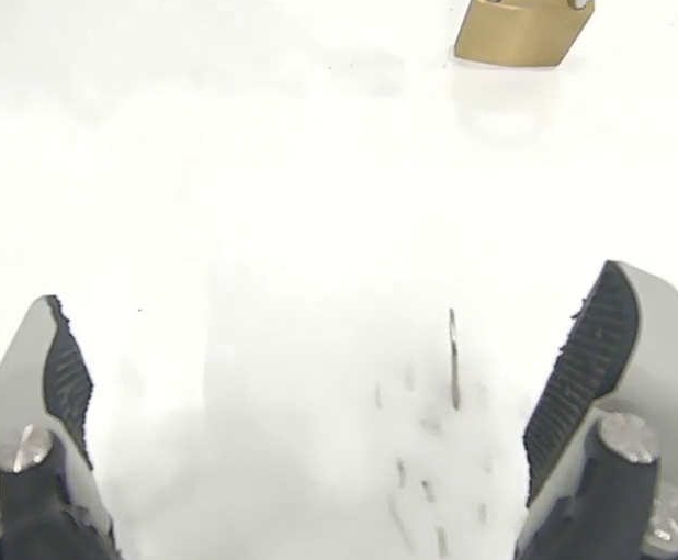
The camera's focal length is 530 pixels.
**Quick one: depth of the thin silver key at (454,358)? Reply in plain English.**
The thin silver key at (454,358) is at a depth of 187 mm.

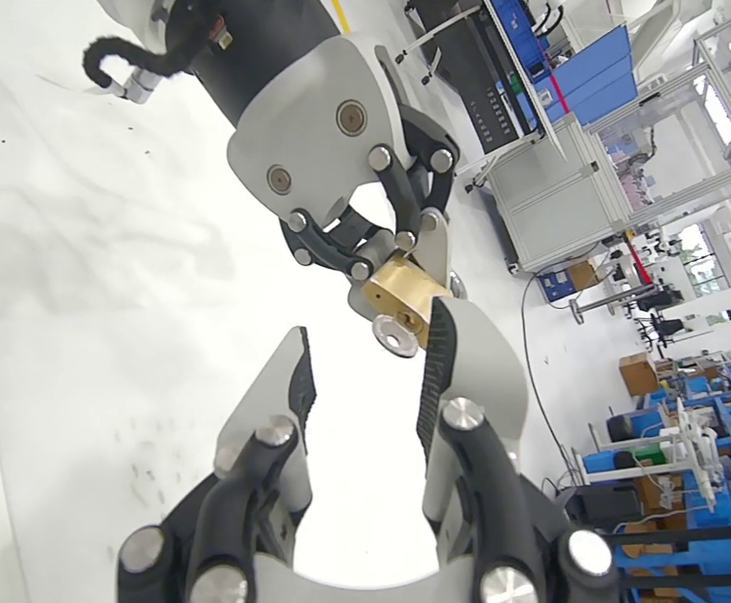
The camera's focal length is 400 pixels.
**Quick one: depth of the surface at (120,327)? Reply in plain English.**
The surface at (120,327) is at a depth of 270 mm.

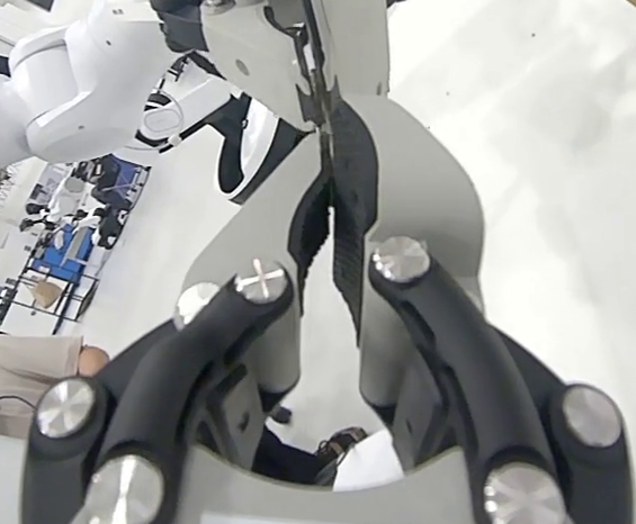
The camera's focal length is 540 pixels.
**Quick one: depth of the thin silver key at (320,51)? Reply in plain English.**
The thin silver key at (320,51) is at a depth of 148 mm.

